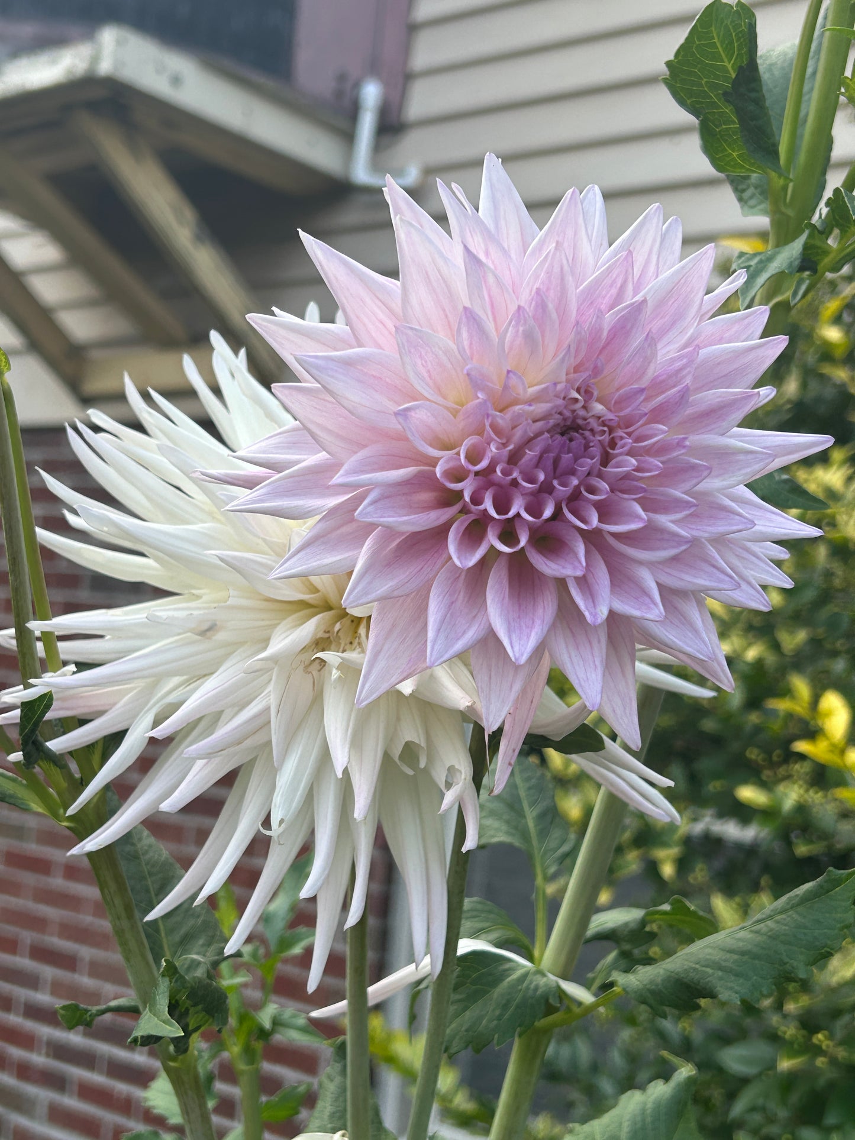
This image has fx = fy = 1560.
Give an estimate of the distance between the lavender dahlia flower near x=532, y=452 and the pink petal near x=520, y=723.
7.5 centimeters
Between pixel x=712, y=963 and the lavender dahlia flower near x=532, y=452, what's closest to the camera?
the lavender dahlia flower near x=532, y=452
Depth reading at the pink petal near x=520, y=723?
42.9 centimeters
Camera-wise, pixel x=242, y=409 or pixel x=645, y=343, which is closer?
pixel x=645, y=343
